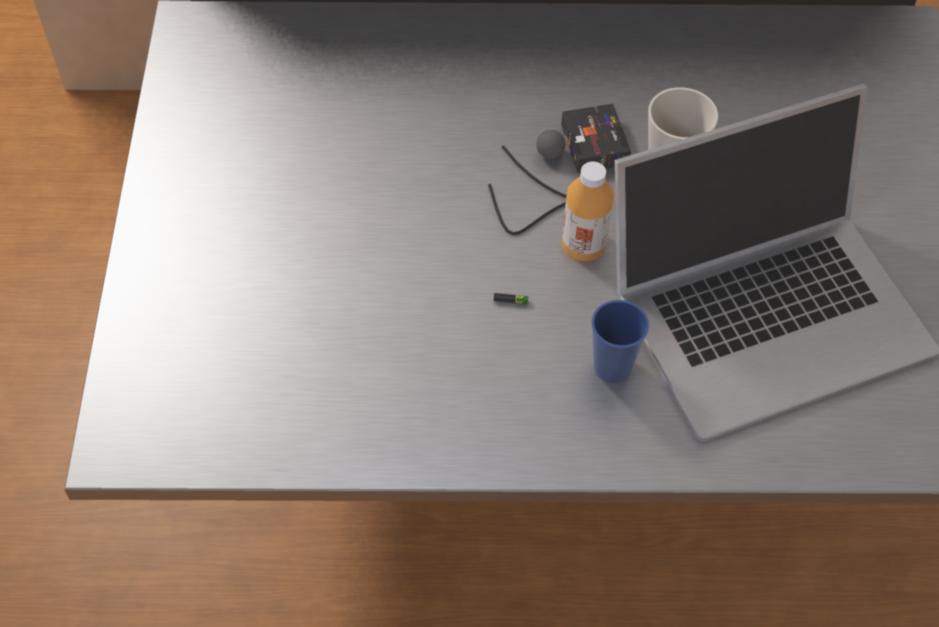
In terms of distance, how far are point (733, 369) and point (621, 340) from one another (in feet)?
0.46

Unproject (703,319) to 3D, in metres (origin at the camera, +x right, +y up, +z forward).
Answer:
(0.292, -0.007, 1.638)

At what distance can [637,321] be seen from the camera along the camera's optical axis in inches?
61.40

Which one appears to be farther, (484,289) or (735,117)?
(735,117)

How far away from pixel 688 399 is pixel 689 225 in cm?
21.8

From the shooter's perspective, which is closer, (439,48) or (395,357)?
(395,357)

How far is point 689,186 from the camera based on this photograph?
5.204 ft

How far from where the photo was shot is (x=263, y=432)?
5.114 ft

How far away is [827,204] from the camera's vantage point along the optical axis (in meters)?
1.70

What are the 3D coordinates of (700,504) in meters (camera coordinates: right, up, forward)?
(0.405, -0.334, 2.300)

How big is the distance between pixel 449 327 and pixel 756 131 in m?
0.44

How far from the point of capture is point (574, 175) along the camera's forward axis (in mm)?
1783

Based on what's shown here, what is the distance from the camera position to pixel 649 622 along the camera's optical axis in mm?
2180

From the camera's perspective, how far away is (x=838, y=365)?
63.11 inches

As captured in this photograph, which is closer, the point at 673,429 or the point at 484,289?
the point at 673,429

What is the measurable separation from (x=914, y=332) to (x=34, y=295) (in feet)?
5.46

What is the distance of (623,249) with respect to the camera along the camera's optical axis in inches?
63.40
